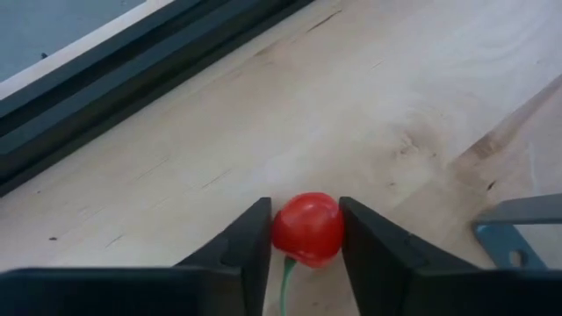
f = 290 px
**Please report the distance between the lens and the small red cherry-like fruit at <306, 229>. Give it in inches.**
3.6 inches

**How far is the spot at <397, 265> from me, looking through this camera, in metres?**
0.063 metres

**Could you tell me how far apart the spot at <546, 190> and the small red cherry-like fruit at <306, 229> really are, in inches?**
3.7 inches

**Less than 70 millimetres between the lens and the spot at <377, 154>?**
no

